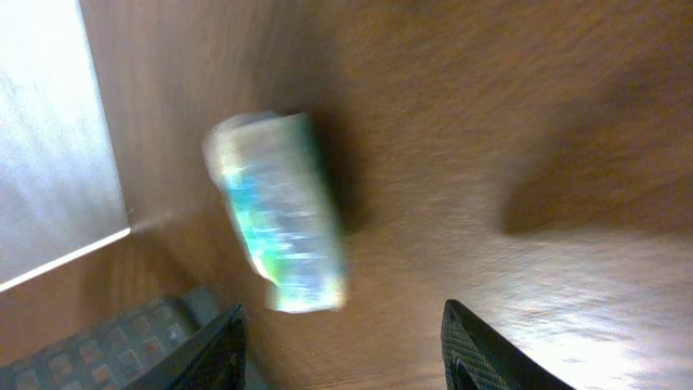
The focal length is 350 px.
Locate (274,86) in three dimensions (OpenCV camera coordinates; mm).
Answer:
(-31, -46, 147)

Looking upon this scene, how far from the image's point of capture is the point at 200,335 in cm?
7.4

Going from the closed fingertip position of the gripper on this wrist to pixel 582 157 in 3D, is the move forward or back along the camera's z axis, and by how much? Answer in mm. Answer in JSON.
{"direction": "back", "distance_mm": 20}

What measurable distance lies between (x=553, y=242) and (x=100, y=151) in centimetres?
58.7

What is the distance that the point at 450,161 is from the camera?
100 mm

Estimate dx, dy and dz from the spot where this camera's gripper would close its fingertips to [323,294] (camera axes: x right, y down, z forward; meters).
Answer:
(-0.008, 0.003, 0.036)

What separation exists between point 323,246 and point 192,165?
185 mm

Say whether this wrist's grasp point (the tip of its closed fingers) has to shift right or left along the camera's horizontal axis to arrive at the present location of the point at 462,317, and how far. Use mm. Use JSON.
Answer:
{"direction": "right", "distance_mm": 28}

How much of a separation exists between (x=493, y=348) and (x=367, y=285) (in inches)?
3.71

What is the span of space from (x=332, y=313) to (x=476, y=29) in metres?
0.162

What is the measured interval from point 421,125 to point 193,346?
79 millimetres

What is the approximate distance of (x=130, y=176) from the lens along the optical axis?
0.487 meters

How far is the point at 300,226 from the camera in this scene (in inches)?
4.89

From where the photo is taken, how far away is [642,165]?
68 millimetres

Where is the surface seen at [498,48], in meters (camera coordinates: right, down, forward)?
(0.034, -0.033, 0.078)

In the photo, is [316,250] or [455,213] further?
[316,250]

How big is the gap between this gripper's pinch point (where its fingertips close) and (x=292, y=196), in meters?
0.046

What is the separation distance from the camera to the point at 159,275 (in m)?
0.720

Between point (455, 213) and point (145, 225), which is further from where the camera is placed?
point (145, 225)

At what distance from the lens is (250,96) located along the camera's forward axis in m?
0.165

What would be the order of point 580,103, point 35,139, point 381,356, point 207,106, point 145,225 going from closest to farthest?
1. point 580,103
2. point 381,356
3. point 207,106
4. point 35,139
5. point 145,225

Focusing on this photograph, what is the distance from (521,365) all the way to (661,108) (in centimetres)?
5.2

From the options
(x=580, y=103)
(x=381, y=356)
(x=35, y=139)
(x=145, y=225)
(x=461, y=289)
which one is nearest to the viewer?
(x=580, y=103)

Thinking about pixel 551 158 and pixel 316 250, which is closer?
pixel 551 158

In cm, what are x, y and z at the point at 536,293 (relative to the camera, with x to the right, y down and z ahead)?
(5.3, 2.7, 9.7)

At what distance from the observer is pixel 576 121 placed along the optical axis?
7.3cm

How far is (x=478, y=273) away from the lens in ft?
0.359
